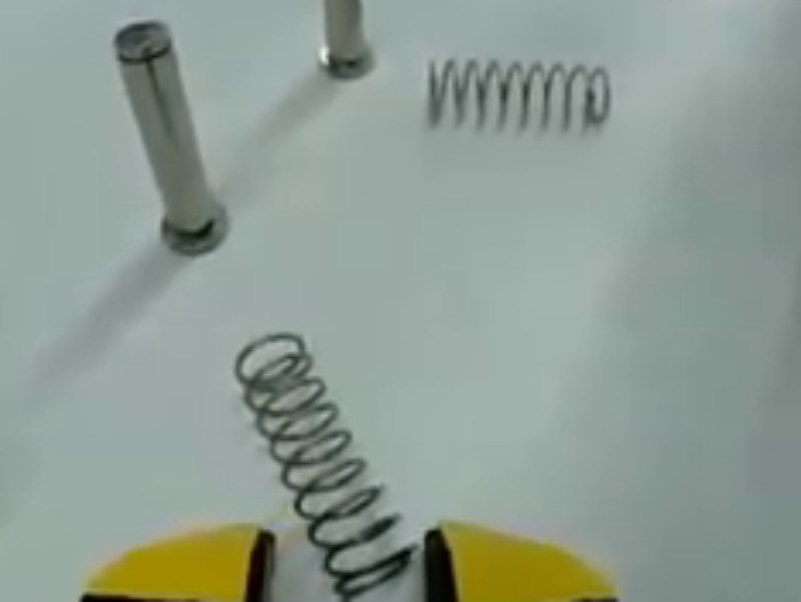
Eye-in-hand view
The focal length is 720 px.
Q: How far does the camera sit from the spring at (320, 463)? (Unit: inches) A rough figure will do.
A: 5 inches
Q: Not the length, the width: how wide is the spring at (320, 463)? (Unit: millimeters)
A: 17 millimeters
